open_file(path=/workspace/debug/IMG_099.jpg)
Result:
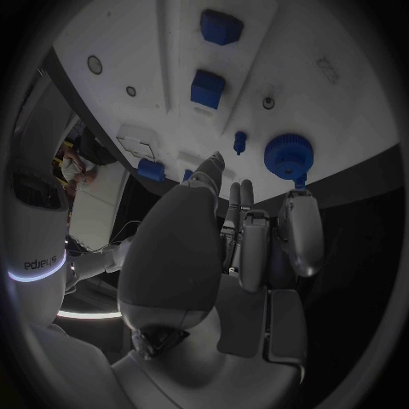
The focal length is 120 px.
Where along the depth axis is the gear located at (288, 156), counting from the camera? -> That's 0.106 m.
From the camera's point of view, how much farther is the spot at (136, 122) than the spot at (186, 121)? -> About 0.023 m.
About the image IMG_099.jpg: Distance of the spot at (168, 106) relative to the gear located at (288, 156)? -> Looks like 0.140 m.
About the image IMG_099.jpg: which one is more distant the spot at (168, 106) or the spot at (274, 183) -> The spot at (274, 183), by depth.
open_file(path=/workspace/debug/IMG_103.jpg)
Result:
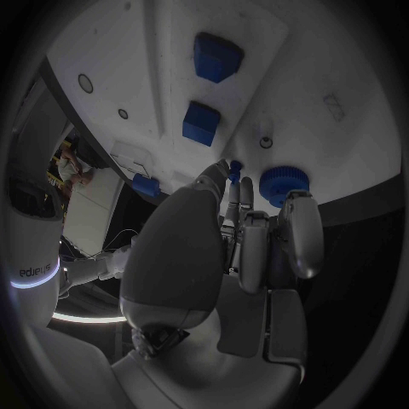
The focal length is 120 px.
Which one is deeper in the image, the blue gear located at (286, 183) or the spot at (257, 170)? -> The spot at (257, 170) is further.
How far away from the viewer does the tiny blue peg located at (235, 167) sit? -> 0.124 m or so.
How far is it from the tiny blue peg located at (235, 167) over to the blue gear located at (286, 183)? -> They're about 0.057 m apart.
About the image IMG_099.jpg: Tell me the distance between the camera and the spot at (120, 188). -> The depth is 1.265 m.
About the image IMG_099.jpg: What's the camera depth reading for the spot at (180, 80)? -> About 0.074 m from the camera.
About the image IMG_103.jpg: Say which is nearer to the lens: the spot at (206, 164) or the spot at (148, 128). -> Pretty sure it's the spot at (148, 128).
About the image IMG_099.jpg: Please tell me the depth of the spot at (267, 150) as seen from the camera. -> The depth is 0.124 m.
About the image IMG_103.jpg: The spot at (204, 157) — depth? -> The depth is 0.120 m.
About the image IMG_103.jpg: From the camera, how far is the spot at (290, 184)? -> The depth is 0.103 m.
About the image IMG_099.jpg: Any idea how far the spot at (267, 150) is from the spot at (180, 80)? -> Around 0.112 m, point to point.
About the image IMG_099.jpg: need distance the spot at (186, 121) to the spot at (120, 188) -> About 1.598 m, straight-line.
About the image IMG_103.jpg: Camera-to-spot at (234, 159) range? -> Maybe 0.122 m.
